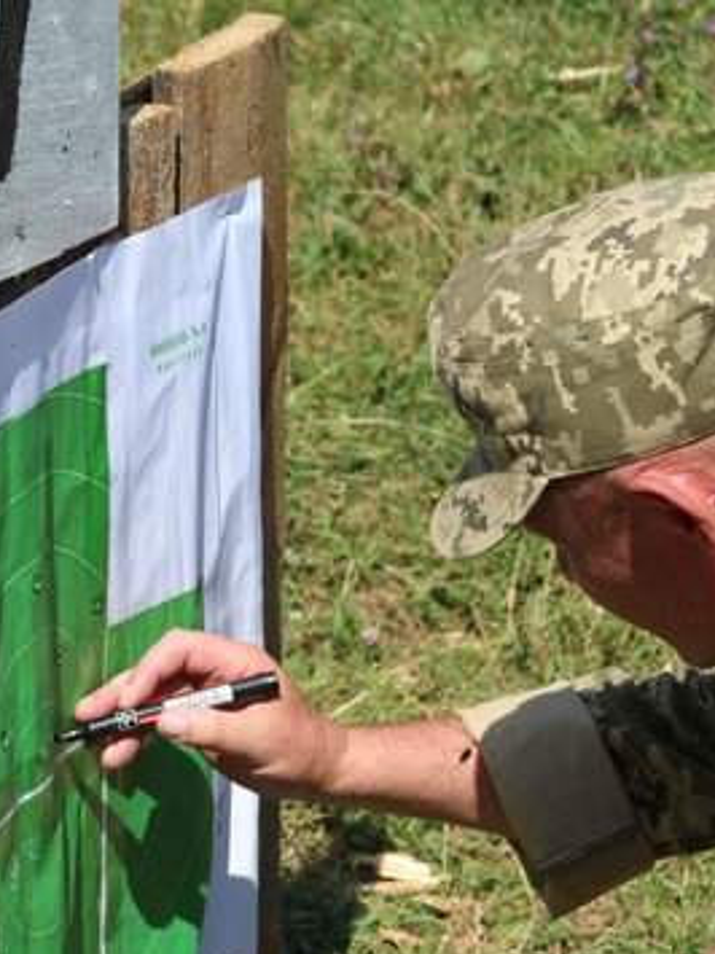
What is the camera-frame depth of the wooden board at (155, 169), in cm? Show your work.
Edges: (151, 103), (151, 227)
Real size across the line of sight ≈ 12.3 cm
Size in the image = 227 − 103 = 124 px
Focal length ≈ 2770 px
Depth = focal length × real size / size in the image = 2770 × 12.3 / 124 = 274.8 cm
